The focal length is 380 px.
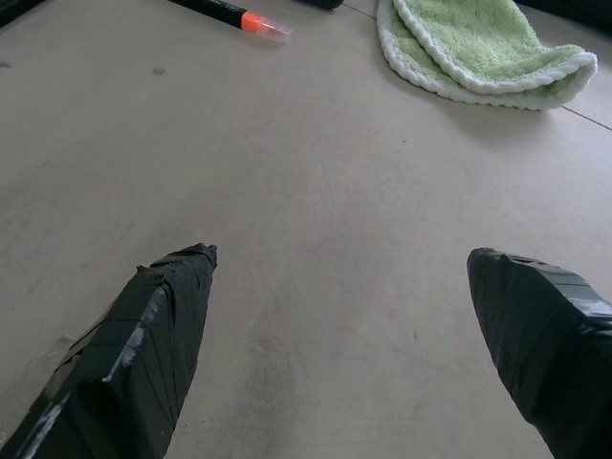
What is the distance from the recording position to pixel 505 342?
0.266 ft

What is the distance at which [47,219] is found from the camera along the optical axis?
146mm

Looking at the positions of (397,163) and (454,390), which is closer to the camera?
(454,390)

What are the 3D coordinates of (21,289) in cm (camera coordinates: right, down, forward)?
(-9.7, 2.1, 12.9)

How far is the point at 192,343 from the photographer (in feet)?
0.279

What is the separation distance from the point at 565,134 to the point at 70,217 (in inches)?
11.40

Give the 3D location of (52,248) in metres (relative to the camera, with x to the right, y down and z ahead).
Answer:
(-0.093, 0.007, 0.140)

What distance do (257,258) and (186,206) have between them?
0.128 feet

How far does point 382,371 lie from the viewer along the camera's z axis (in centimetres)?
13.3

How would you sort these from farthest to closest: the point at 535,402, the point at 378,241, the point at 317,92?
the point at 317,92
the point at 378,241
the point at 535,402

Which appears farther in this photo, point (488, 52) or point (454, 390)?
point (488, 52)

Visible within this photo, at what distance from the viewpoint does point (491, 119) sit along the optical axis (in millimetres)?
243

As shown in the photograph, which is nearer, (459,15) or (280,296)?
(280,296)

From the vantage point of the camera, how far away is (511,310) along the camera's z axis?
79mm

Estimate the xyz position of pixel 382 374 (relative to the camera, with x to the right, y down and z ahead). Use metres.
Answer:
(0.029, 0.052, 0.133)

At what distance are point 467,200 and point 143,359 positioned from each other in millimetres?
176

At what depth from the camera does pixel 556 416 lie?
0.065 meters

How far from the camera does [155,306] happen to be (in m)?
0.067

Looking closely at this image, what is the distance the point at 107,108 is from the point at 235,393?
150mm

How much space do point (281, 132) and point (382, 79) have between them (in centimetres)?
9.3

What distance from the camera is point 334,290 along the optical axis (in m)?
0.150

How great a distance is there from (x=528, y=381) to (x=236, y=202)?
12.6 centimetres

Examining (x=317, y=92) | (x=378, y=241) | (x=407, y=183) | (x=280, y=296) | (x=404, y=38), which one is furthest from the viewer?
(x=404, y=38)
